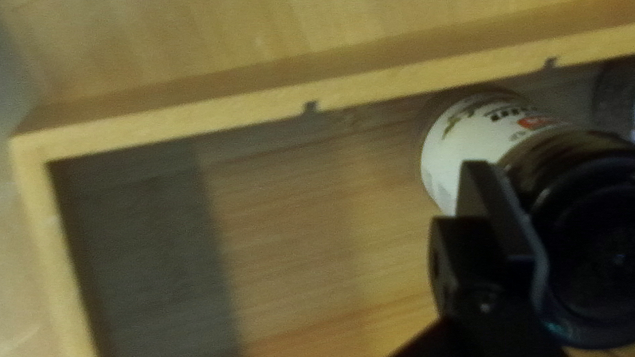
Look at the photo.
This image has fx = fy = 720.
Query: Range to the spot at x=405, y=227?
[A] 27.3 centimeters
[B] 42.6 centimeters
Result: A
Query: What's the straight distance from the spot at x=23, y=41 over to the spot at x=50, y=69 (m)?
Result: 0.012 meters
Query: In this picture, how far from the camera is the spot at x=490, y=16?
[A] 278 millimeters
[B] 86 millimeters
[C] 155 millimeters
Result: A
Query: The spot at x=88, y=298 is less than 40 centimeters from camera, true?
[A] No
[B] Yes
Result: B
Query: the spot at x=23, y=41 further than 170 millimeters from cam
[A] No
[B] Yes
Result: B
